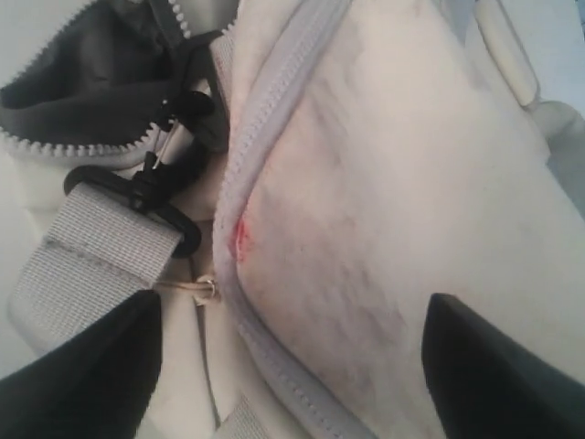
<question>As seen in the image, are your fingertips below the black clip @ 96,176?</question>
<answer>yes</answer>
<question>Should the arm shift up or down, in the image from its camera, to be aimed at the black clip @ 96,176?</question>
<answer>up</answer>
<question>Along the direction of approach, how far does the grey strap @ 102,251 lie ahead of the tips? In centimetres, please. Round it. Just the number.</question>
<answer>4</answer>
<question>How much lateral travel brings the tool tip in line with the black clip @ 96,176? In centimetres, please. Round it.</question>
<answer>7 to the left</answer>
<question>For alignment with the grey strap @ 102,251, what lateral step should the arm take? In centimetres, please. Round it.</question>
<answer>7 to the left</answer>
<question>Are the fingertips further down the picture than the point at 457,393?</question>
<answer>no</answer>
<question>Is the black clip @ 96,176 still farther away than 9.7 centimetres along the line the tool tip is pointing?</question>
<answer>no</answer>
